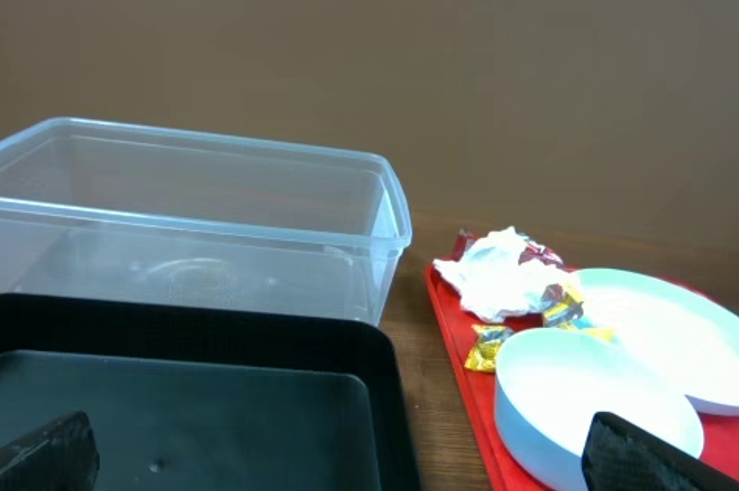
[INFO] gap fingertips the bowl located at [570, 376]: 0.301 m
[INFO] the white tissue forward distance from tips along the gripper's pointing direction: 0.298 m
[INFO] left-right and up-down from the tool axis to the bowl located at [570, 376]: Right by 0.156 m, then down by 0.153 m
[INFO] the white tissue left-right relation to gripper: Right
